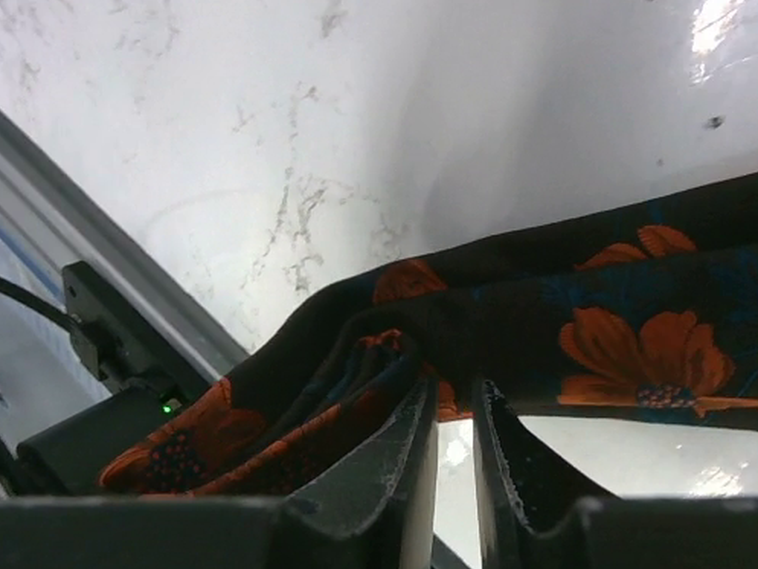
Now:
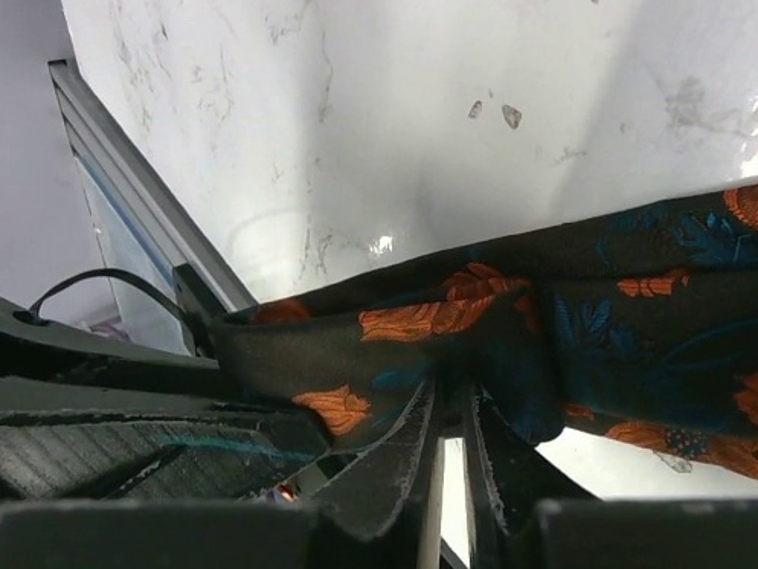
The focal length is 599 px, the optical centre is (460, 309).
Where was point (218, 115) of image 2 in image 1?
[151, 52]
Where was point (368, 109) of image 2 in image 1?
[407, 7]
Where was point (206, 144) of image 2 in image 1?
[127, 96]
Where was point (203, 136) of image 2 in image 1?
[123, 86]
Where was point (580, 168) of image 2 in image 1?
[753, 39]
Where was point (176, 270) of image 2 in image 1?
[67, 270]
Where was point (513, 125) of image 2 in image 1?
out of view
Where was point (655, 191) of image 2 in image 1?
out of view
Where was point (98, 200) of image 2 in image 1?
out of view
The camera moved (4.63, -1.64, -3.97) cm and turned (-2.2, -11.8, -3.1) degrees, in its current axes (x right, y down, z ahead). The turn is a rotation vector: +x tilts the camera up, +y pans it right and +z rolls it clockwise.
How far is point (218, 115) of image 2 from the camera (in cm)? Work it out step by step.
In image 1: (151, 52)
Lens distortion: small
Without the rotation = (151, 52) rotated by (2.2, 11.8, 3.1) degrees = (304, 33)
Parallax in x = 304 − 218 = 86 px
Pixels from centre = 304 − 460 = -156 px
Depth = (focal length × move right − pixels from centre × move ahead) ÷ parallax = (599 × 4.63 − (-156) × (-3.97)) ÷ 86 = (2773.37 − 619.32) ÷ 86 = 2154.05 ÷ 86 = 25.0 cm
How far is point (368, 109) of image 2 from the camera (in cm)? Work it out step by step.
In image 1: (407, 7)
Lens distortion: small
Without the rotation = (407, 7) rotated by (2.2, 11.8, 3.1) degrees = (549, -23)
Parallax in x = 549 − 368 = 181 px
Pixels from centre = 549 − 460 = 89 px
Depth = (focal length × move right − pixels from centre × move ahead) ÷ parallax = (599 × 4.63 − 89 × (-3.97)) ÷ 181 = (2773.37 − (-353.33)) ÷ 181 = 3126.7 ÷ 181 = 17.3 cm
